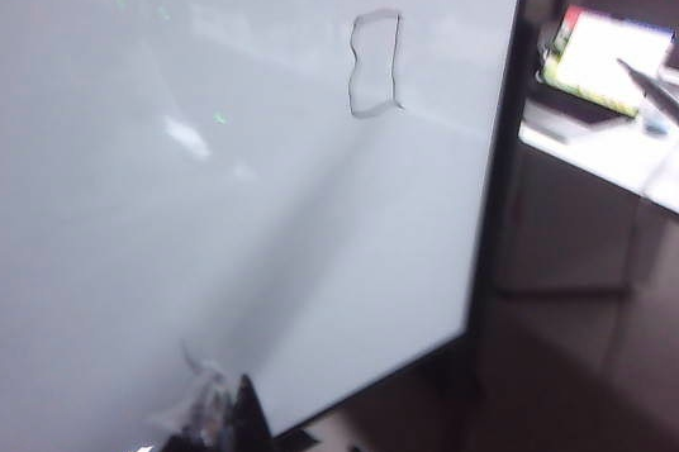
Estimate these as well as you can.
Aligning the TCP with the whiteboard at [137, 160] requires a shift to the left.
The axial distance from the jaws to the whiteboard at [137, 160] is 361 millimetres.
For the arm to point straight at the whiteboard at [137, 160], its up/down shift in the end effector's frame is 150 millimetres down.
